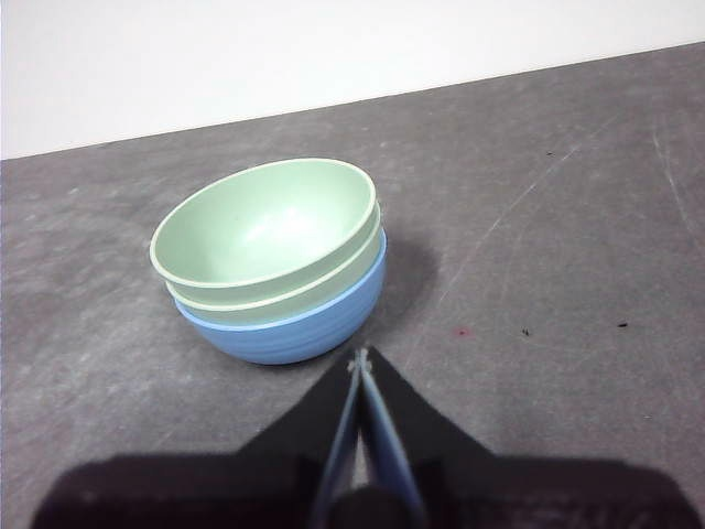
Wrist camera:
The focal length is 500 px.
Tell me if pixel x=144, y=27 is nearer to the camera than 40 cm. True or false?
False.
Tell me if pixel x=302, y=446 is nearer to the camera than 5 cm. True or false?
False.
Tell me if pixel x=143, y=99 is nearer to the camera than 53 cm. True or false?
False.
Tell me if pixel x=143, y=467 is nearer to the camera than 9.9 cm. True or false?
True.
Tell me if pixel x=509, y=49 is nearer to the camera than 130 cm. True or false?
True.
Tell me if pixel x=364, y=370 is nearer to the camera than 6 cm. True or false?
False.
